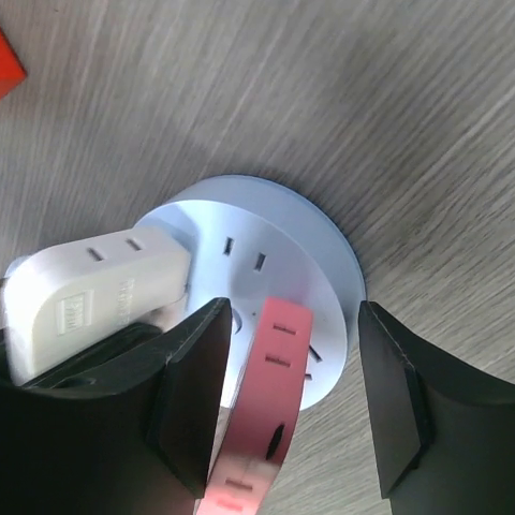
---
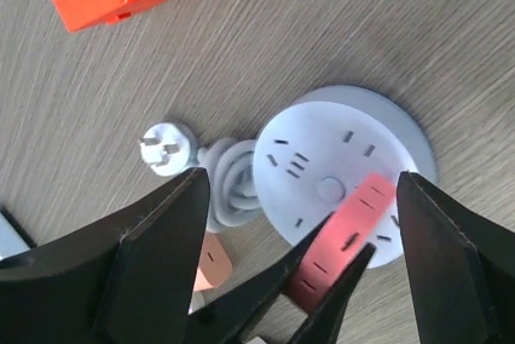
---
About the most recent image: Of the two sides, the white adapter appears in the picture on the right.
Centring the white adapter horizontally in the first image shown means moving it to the right.
